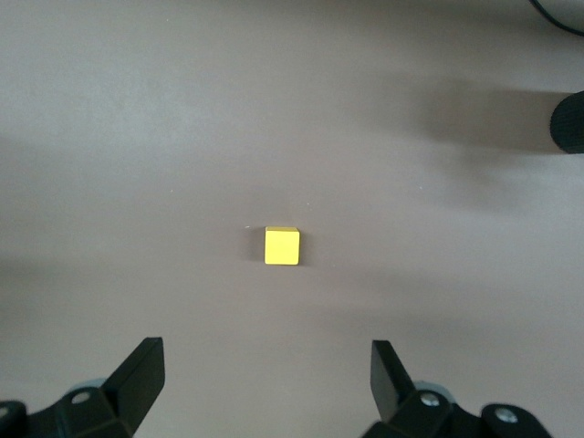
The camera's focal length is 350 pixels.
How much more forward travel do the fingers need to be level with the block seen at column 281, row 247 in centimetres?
Approx. 35.8 centimeters
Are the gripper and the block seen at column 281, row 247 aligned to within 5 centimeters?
Yes
